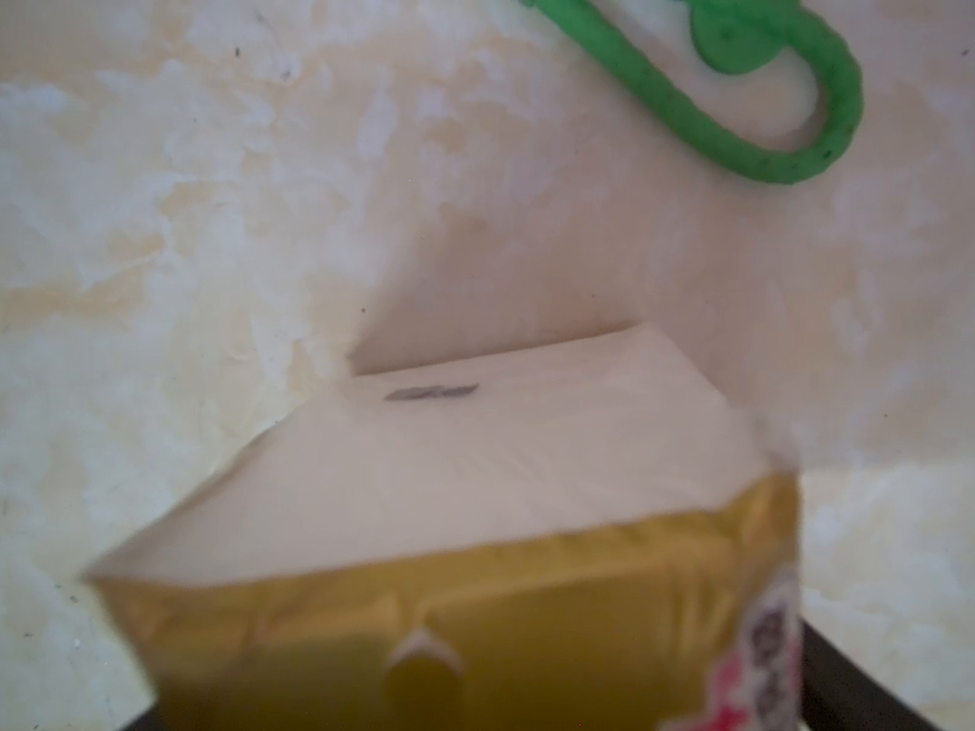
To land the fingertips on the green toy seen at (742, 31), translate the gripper 48 mm right, 108 mm up and 48 mm forward.
